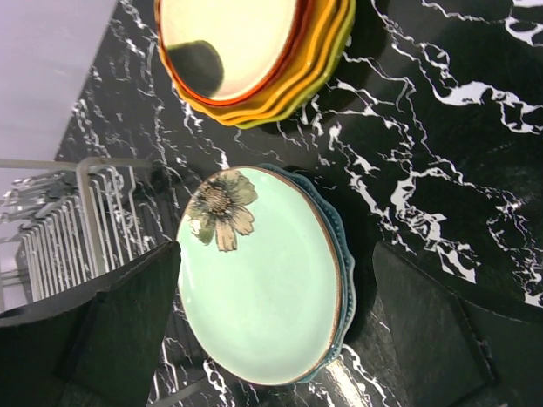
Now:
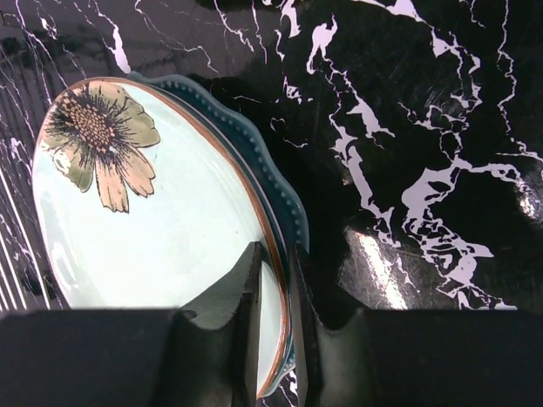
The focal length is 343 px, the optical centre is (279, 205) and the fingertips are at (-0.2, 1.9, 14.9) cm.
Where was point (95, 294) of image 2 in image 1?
[208, 318]
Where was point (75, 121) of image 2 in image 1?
[207, 199]
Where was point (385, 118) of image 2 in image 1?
[373, 162]
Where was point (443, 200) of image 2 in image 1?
[412, 195]
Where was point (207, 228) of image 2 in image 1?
[286, 242]
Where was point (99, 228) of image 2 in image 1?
[216, 267]
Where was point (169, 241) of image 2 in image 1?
[262, 260]
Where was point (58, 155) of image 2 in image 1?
[193, 223]
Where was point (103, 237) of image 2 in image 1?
[217, 273]
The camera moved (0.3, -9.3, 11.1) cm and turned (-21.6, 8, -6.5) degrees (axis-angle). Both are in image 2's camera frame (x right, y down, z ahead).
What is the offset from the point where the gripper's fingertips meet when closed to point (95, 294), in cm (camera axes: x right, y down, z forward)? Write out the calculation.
In image 1: (208, 318)
Lens distortion: small
Corrected for the turn = (208, 318) rotated by (21.6, -8, 6.5) degrees = (155, 175)
Disparity in y = 175 − 294 = -119 px
Pixels from centre = 175 − 205 = -30 px
Depth = (focal length × move down − pixels from centre × move ahead) / disparity = (343 × (-9.3) − (-30) × 11.1) / (-119) = (-3189.9 − (-333)) / (-119) = -2856.9 / (-119) = 24.0 cm
Right of the camera ≈ -13.1 cm
Down from the camera ≈ 6.3 cm
Offset = (right, down, depth) − fingertips = (-13.1, 6.3, 24.0) − (-0.2, 1.9, 14.9) = (-12.9, 4.4, 9.1) cm
Would the fingertips close on that exact spot? no
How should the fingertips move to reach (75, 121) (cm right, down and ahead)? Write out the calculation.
In image 1: (207, 199)
Lens distortion: small
Corrected for the turn = (207, 199) rotated by (21.6, -8, 6.5) degrees = (155, 46)
Disparity in x = 155 − 75 = 80 px
Pixels from centre = 155 − 279 = -124 px
Depth = (focal length × move right − pixels from centre × move ahead) / disparity = (343 × 0.3 − (-124) × 11.1) / 80 = (102.9 − (-1376.4)) / 80 = 1479.3 / 80 = 18.5 cm
Right of the camera ≈ -11.2 cm
Down from the camera ≈ -4.6 cm
Offset = (right, down, depth) − fingertips = (-11.2, -4.6, 18.5) − (-0.2, 1.9, 14.9) = (-11.0, -6.5, 3.6) cm
Would the fingertips close on that exact spot? no
